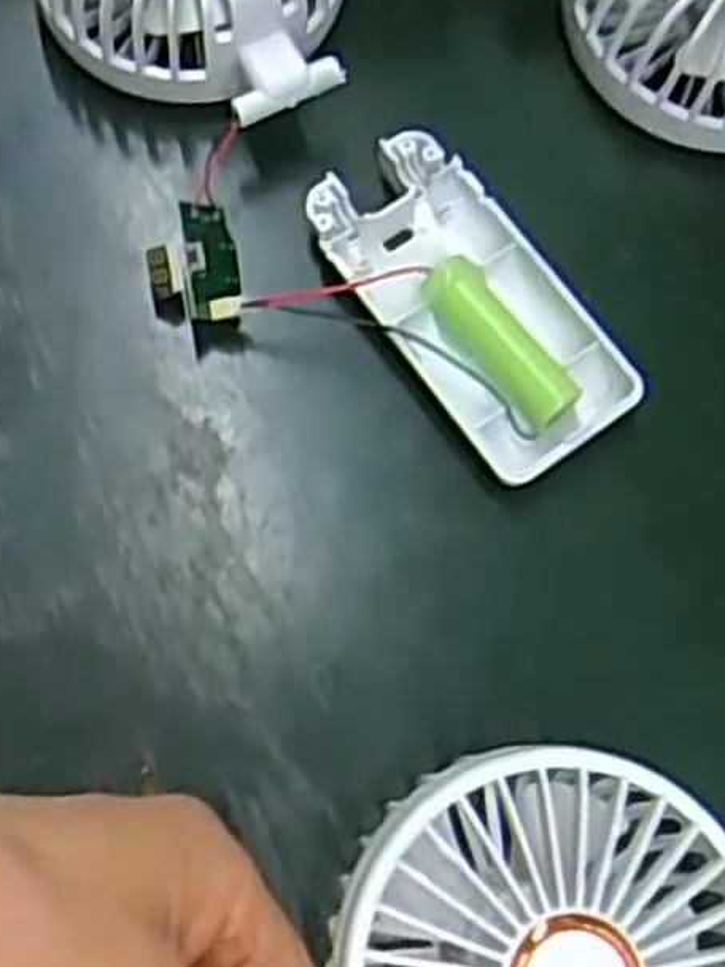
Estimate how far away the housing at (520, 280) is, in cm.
32.8
